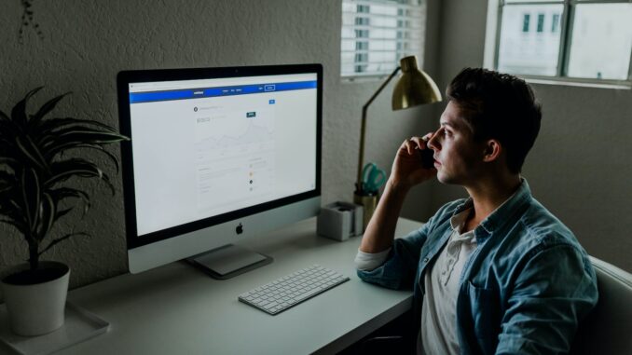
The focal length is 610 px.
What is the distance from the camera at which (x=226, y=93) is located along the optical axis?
1599mm

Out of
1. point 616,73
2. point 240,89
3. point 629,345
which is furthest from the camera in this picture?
point 616,73

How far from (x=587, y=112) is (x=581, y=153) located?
16cm

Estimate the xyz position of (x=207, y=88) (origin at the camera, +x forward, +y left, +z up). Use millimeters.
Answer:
(1550, 277, 226)

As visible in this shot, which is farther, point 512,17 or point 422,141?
point 512,17

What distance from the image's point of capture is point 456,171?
1441 mm

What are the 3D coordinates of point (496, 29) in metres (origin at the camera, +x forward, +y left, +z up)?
(2.65, -0.79, 0.65)

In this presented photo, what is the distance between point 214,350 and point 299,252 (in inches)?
24.7

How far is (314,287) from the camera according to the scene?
1576mm

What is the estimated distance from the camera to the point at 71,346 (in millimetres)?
1290

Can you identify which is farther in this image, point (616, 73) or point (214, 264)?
point (616, 73)

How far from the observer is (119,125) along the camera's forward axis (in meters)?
1.38

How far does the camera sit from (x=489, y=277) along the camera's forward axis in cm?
133

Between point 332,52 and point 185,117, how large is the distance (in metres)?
0.87

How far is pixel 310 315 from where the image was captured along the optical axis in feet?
4.71

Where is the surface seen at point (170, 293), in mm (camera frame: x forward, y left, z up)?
(1554, 373, -298)

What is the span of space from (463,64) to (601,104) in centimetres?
61

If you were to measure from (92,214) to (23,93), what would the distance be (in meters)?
0.36

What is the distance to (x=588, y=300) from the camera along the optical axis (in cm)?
121

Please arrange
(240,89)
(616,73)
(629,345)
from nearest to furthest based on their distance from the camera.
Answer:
1. (629,345)
2. (240,89)
3. (616,73)

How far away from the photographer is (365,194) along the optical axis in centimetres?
208

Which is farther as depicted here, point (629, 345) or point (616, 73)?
point (616, 73)

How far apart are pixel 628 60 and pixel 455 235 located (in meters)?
1.28
